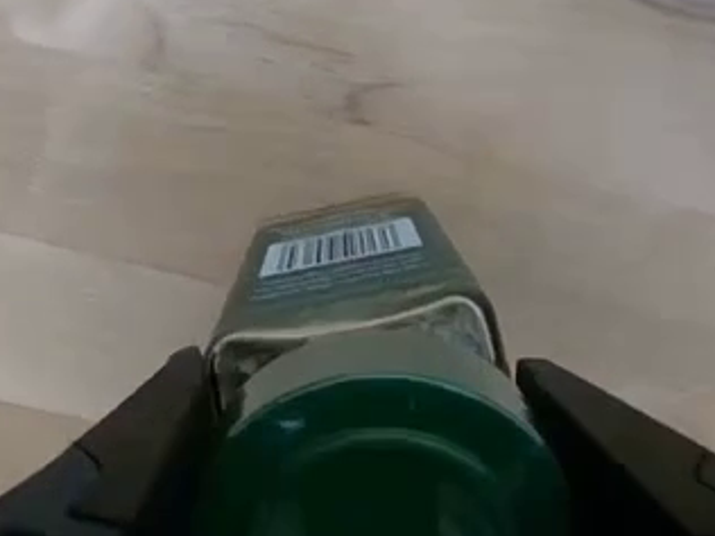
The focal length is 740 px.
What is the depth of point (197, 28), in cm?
16.9
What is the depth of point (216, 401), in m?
0.09
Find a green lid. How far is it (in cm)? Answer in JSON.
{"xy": [381, 534], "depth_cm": 7.7}
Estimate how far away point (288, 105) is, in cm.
17.4
